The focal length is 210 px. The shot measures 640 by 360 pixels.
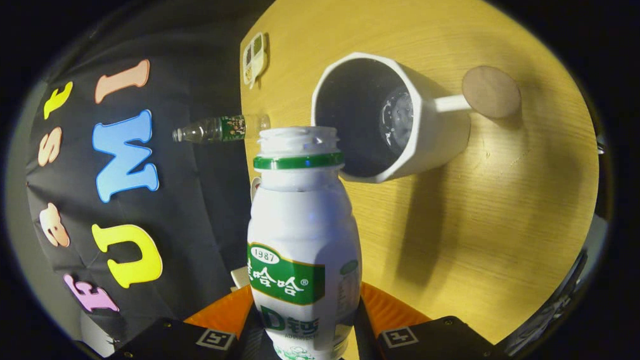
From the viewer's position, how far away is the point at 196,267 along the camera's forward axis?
636 millimetres

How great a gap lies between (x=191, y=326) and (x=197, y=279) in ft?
2.658

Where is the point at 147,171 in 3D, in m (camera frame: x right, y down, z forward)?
(-0.627, -0.059, 0.571)

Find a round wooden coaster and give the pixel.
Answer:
(491, 92)

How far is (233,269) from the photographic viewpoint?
0.710 m

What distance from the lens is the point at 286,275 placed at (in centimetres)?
7.3

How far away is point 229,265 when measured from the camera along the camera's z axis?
27.77 inches

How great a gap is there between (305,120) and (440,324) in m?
0.325

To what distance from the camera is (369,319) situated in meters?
0.079

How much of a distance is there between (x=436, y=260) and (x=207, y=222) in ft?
2.458

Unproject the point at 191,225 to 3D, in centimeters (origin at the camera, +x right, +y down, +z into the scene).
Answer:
(-47.6, 18.3, 64.6)

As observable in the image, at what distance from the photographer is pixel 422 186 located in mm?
161

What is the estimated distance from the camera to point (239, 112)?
0.739 meters

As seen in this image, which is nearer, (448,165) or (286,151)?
(286,151)

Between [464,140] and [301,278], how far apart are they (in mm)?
130

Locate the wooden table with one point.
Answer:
(501, 218)

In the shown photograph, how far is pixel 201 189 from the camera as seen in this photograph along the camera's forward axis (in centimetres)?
67.2

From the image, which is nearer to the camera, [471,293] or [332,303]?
[332,303]

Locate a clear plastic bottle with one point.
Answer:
(219, 128)

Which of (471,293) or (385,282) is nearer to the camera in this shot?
(471,293)

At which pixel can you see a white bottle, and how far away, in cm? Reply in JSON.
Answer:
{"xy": [302, 231], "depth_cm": 7.4}

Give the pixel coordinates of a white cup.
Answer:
(390, 117)
